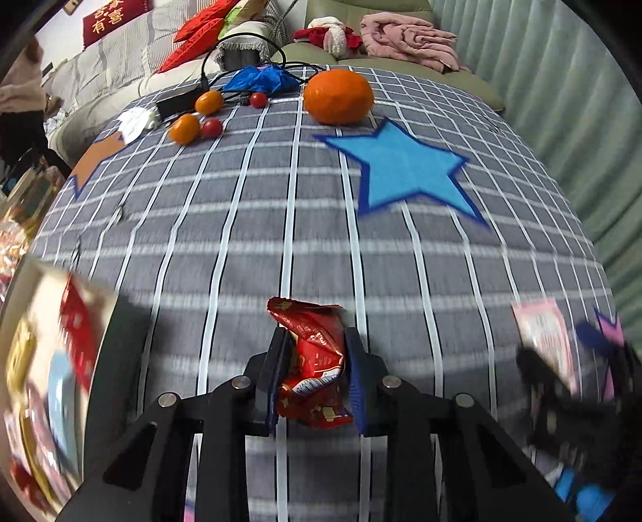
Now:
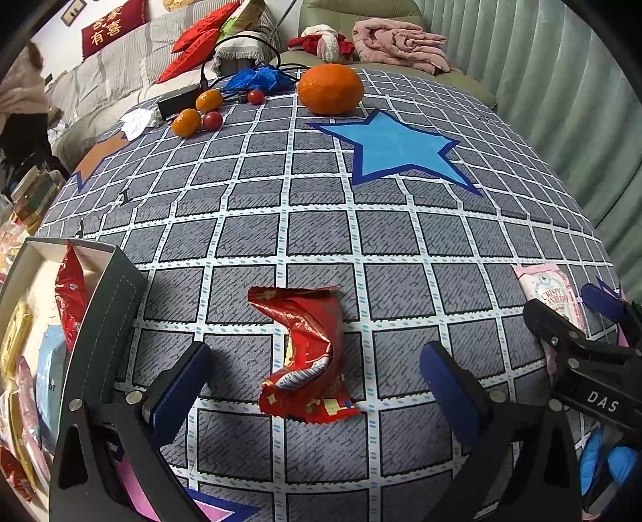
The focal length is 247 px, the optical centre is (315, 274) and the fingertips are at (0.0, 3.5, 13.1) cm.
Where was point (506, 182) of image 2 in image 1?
[514, 207]
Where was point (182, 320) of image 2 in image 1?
[187, 354]
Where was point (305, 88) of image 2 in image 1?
[311, 98]
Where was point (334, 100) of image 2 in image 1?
[341, 112]
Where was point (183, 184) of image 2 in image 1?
[182, 202]
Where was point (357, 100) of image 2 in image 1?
[365, 110]
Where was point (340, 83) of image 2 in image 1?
[348, 93]
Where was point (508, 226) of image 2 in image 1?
[512, 261]
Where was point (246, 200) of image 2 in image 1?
[249, 231]
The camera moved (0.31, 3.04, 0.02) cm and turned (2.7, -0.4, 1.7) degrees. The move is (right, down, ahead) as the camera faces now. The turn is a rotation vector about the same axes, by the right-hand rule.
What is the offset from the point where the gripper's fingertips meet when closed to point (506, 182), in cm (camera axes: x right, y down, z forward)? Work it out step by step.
Same point in image 1: (514, 207)
Lens distortion: too large to triangulate
Estimated depth: about 18.9 cm
Right of the camera: about 20.2 cm
Down from the camera: about -9.8 cm
Offset = (right, down, depth) - fingertips = (20.2, -9.8, 18.9) - (0.0, 3.5, 13.1) = (20.2, -13.3, 5.8) cm
Between the fingers? no
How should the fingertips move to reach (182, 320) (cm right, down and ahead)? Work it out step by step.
Same point in image 1: (187, 354)
Lens distortion: too large to triangulate
Estimated depth: about 11.8 cm
Right of the camera: about -7.2 cm
Down from the camera: about 2.5 cm
Offset = (right, down, depth) - fingertips = (-7.2, 2.5, 11.8) - (0.0, 3.5, 13.1) = (-7.2, -1.0, -1.3) cm
Between the fingers? no
